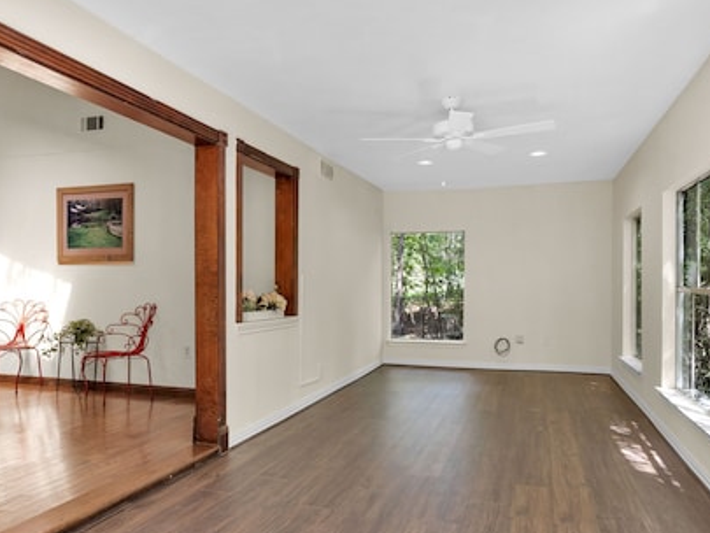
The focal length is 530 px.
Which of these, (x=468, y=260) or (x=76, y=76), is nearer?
(x=76, y=76)

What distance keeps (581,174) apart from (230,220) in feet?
15.8

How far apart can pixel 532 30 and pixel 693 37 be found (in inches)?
36.9

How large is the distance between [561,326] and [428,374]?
6.64ft

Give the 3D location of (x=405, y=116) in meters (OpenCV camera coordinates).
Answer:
(0.43, -1.24, 4.56)

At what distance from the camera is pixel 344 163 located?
6.41 meters

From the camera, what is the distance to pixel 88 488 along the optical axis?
3.04m

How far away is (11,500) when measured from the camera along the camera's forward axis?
112 inches

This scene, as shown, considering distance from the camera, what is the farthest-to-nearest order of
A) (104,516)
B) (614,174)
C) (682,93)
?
(614,174)
(682,93)
(104,516)

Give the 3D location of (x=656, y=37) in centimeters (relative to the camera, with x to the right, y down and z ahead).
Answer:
(173, -130, 309)

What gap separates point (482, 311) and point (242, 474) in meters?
5.17

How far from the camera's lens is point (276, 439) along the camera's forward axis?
4205 mm

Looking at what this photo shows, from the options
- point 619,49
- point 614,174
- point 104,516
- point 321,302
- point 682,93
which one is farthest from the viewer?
point 614,174

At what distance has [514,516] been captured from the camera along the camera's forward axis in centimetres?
269

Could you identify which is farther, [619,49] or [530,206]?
[530,206]

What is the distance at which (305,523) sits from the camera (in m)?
2.65

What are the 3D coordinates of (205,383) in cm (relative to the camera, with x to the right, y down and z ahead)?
(-108, 86, 388)

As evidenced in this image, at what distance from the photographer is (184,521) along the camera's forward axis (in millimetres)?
2704

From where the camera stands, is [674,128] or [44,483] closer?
[44,483]

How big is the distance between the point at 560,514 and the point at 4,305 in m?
6.45

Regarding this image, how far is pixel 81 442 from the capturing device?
3.93 meters

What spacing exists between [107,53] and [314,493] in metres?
2.74

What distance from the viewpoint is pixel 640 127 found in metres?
4.76
